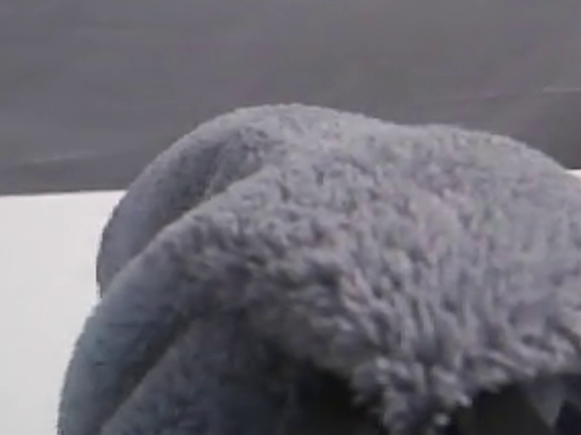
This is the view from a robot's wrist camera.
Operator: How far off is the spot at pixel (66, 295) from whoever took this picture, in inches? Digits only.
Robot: 22.3
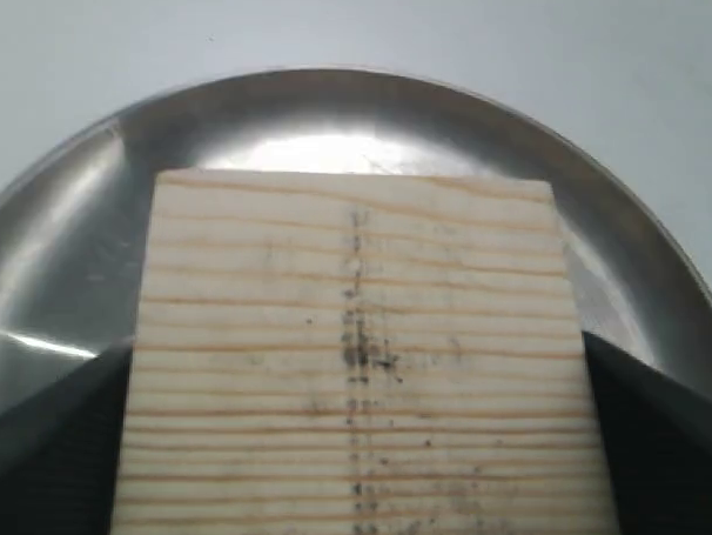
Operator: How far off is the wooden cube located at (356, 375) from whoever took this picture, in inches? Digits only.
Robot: 3.7
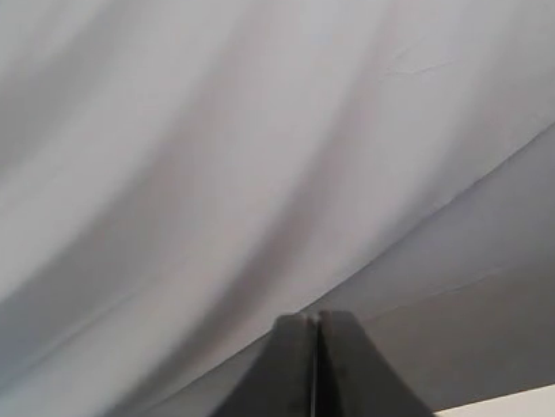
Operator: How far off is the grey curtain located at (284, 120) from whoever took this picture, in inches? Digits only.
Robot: 39.6
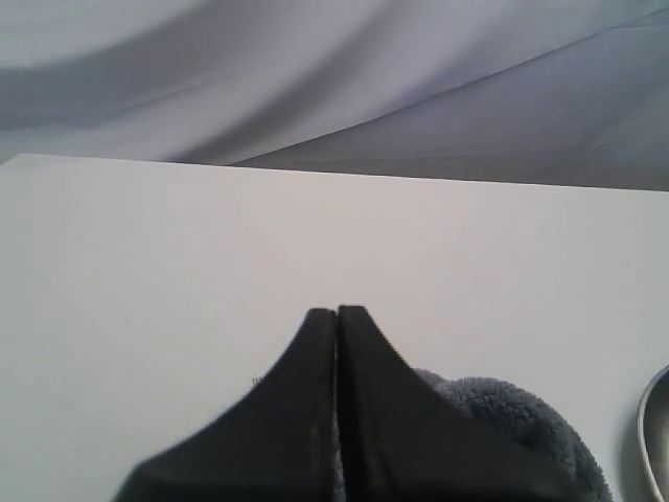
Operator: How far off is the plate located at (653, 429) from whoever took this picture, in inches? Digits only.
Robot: 12.6
